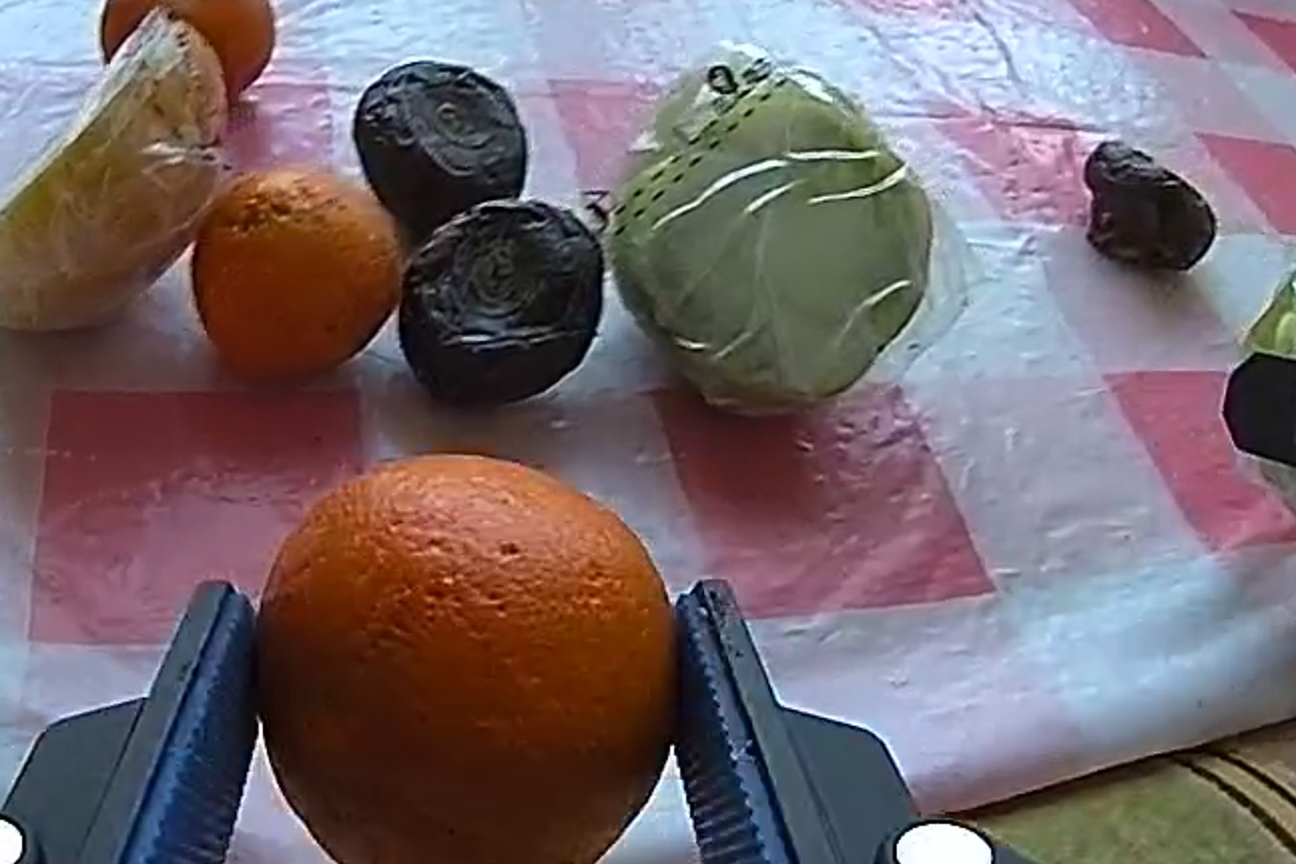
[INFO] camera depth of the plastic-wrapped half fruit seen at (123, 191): 19.8 cm
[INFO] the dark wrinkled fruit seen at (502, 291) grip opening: 3.7 cm
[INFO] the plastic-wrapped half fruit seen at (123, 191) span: 6.0 cm
